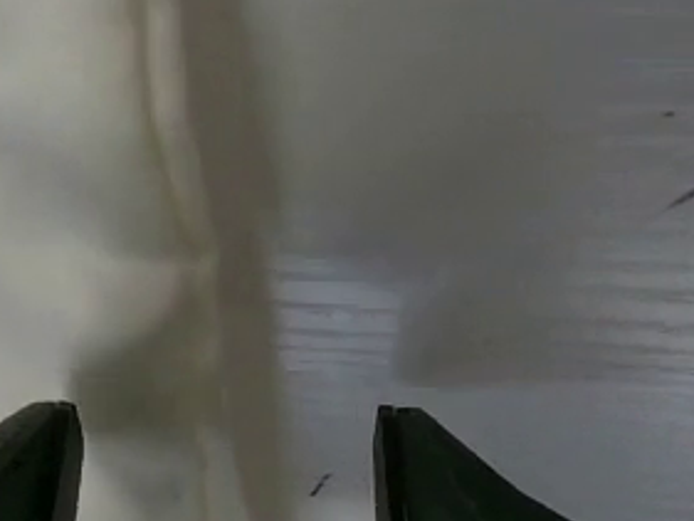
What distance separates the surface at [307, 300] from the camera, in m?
0.148m.

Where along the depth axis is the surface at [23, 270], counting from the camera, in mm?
149mm.

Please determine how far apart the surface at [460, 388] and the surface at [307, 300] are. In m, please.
0.028m.

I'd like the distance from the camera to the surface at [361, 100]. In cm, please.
13.3cm.

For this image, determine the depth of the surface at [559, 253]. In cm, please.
14.0cm.

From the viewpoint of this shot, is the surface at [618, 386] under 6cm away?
No.

